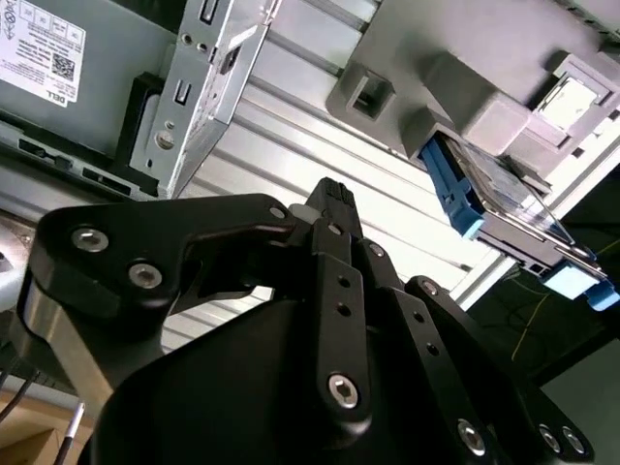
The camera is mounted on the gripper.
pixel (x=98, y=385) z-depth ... 0.06 metres
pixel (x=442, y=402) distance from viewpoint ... 0.07 metres
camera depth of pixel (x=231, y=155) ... 0.38 metres
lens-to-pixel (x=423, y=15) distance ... 0.30 metres
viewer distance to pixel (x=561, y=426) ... 0.09 metres
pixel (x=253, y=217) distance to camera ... 0.11 metres
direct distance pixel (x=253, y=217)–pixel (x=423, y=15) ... 0.27 metres
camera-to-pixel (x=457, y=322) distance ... 0.11 metres
